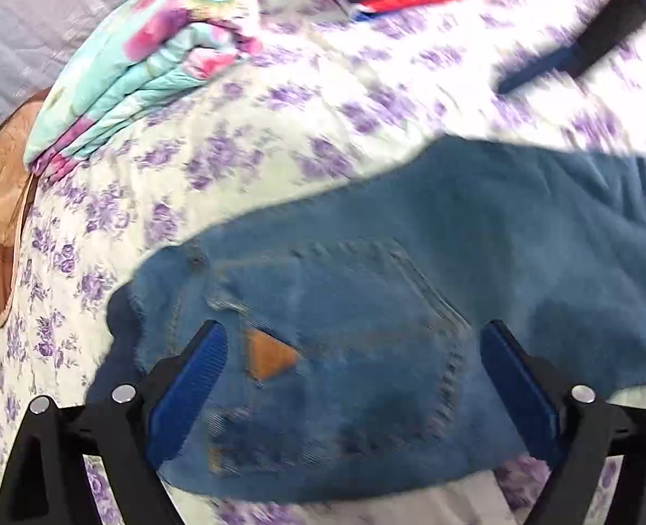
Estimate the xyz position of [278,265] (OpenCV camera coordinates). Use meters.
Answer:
(-0.024, 0.002, 0.179)

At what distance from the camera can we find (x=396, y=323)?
0.16m

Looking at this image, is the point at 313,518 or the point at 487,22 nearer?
the point at 313,518

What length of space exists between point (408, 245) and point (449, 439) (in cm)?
10.1

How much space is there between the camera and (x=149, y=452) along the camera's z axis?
5.9cm

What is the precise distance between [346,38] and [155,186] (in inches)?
10.76

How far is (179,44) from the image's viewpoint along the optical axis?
0.32m

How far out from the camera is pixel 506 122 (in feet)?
0.73

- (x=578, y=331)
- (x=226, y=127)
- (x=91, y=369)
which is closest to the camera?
(x=578, y=331)

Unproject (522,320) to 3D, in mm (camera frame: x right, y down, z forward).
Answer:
(100, 32, 148)

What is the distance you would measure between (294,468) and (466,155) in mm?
191

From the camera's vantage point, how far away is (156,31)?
300 mm

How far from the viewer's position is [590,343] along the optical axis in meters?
0.13

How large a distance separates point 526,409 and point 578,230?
0.14 meters

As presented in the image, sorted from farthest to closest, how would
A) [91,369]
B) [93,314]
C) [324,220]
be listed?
[93,314], [91,369], [324,220]

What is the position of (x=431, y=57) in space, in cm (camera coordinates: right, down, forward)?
(10.6, -20.5, 27.9)

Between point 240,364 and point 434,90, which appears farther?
point 434,90

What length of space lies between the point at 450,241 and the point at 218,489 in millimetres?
173

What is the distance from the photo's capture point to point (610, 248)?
147 millimetres

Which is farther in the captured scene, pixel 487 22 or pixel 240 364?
pixel 487 22

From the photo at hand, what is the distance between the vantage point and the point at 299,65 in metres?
0.32

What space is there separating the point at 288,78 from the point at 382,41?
0.384 feet

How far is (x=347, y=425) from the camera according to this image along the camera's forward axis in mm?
136
